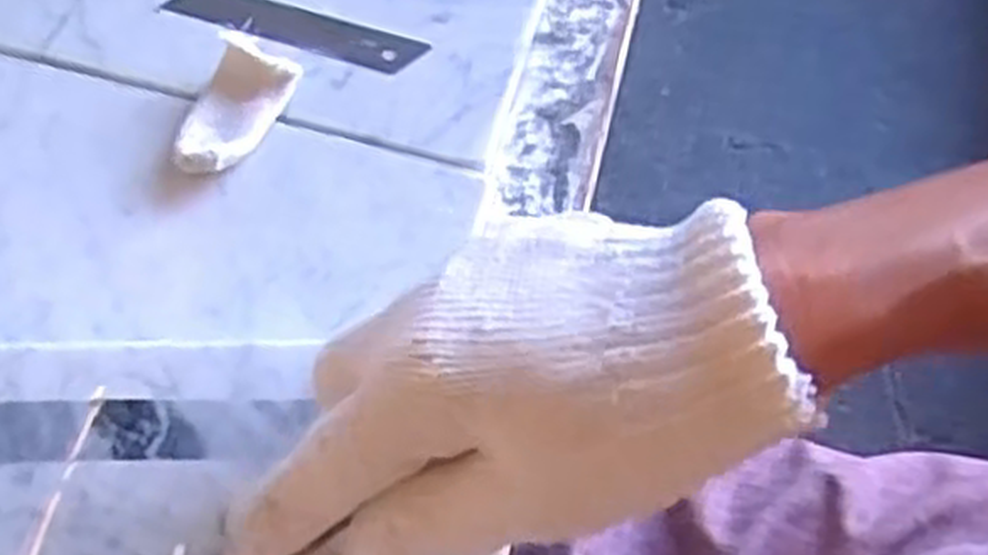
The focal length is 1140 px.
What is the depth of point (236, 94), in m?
0.41
